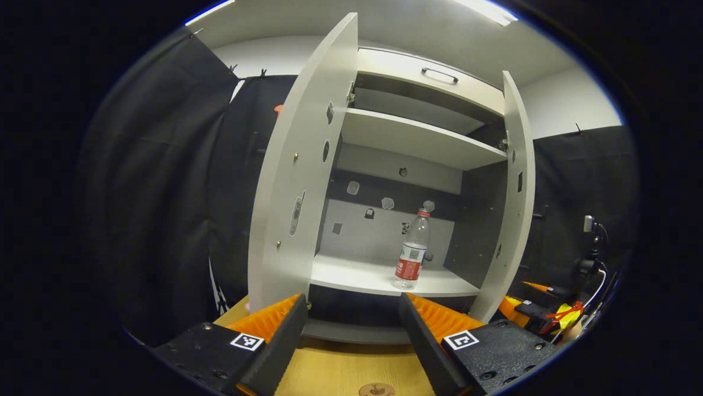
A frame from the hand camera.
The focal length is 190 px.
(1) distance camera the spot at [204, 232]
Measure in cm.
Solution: About 69.2cm.
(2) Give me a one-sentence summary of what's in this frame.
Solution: A fisheye wrist-camera view of an open white cabinet with a clear, red-labelled plastic bottle on a shelf, and orange-and-black gripper fingers in the foreground.
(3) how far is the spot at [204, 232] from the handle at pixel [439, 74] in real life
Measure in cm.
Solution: My estimate is 117.2cm.
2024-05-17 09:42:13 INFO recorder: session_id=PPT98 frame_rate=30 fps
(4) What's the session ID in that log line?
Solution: PPT98
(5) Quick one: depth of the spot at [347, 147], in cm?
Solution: It's roughly 69.2cm from the lens.
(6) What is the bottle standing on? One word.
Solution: Shelf
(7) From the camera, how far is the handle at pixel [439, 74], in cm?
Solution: Maybe 41.0cm.
